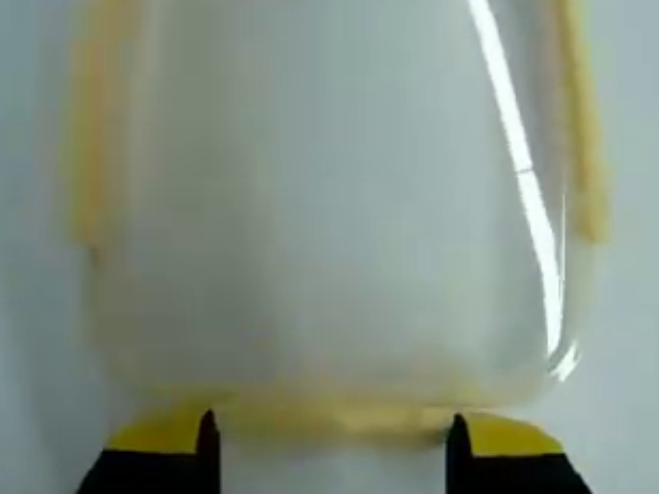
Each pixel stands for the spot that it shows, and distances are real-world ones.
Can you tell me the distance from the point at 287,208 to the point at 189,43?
59 mm

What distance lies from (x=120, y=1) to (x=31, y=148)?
5.7cm

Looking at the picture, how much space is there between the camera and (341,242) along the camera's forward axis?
122 mm

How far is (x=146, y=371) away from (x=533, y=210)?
12.3 cm

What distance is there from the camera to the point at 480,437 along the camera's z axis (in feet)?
0.292

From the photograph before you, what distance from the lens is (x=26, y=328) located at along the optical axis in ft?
0.405

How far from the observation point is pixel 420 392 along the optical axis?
0.401 feet

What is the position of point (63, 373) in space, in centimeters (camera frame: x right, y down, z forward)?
(-8.6, 4.2, 12.4)

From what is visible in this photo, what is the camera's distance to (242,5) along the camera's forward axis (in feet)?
0.395

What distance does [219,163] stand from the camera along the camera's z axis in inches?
4.78

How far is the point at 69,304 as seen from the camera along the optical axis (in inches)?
4.84

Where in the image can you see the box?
(330,127)

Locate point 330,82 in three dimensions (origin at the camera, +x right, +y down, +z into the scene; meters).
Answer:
(0.000, -0.046, 0.121)

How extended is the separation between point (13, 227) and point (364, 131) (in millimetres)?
118

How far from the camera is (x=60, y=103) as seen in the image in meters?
0.122
